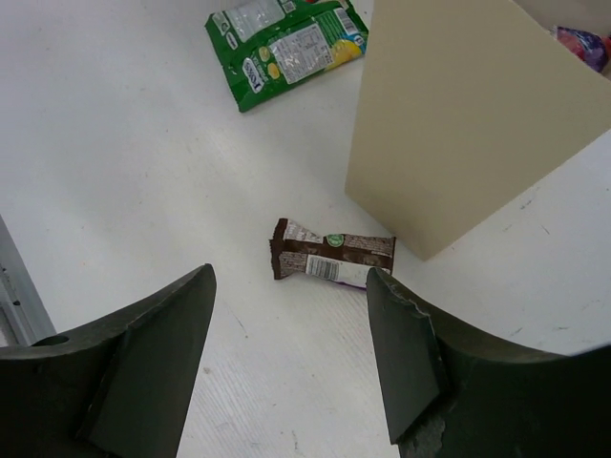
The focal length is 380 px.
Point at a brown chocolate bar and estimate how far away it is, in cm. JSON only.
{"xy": [340, 258], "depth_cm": 35.3}
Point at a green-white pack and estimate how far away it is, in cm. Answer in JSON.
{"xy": [272, 45], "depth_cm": 42.0}
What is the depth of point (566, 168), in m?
0.398
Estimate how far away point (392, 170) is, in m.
0.287
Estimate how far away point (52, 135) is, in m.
0.427
